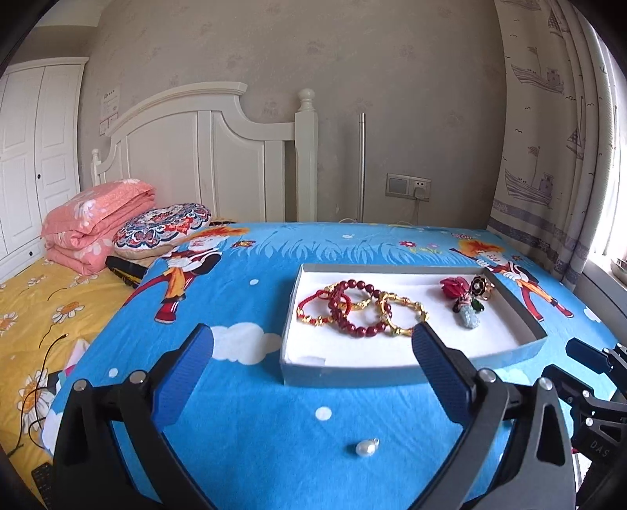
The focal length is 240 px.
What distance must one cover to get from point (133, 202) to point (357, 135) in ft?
3.297

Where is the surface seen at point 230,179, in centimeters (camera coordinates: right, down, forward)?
(-33.2, -31.8, 90.4)

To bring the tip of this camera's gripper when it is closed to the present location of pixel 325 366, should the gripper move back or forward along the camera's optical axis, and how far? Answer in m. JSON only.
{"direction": "forward", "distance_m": 0.035}

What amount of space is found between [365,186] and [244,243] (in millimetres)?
574

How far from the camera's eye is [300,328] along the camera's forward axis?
0.809 ft

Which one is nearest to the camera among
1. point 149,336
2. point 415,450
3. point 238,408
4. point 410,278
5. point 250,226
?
point 415,450

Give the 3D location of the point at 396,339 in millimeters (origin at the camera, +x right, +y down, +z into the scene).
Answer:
(86, 84, 229)

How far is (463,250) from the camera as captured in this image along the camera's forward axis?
0.446 m

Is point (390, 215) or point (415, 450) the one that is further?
point (390, 215)

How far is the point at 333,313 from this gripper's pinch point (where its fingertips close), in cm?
12.3

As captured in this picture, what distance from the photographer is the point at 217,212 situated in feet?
3.205

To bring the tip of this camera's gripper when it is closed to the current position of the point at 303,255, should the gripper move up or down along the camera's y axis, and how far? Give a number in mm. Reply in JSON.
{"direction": "up", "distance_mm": 41}

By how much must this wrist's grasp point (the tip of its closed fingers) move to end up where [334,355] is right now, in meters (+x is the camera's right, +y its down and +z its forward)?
(0.021, 0.056, 0.083)

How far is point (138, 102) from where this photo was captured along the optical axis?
2.809 feet

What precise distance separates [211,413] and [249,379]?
47 millimetres

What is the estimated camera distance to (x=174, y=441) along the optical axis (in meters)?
0.120

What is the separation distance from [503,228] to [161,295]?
836 millimetres

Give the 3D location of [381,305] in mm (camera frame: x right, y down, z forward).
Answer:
(74, 50, 249)

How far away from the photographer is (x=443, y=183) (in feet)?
2.578

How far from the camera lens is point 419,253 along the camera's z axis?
1.406 feet

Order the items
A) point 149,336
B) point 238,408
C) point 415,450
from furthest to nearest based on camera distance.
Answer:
point 149,336 → point 238,408 → point 415,450

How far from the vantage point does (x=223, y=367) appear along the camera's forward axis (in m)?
0.198

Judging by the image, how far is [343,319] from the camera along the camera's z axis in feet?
0.789

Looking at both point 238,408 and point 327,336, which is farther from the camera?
point 327,336

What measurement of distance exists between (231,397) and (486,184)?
1025 mm

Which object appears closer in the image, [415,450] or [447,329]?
[415,450]

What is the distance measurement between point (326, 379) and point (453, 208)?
2.889 ft
